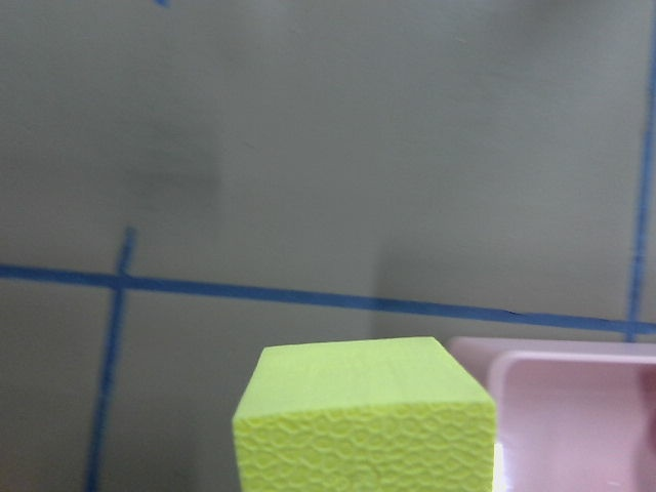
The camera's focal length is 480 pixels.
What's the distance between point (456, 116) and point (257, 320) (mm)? That's roughly 212 mm.
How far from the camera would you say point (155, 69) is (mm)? Roughly 337 mm.
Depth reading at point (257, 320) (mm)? Point (257, 320) sits about 342 mm away.
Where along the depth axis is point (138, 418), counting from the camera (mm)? Maybe 332 mm.
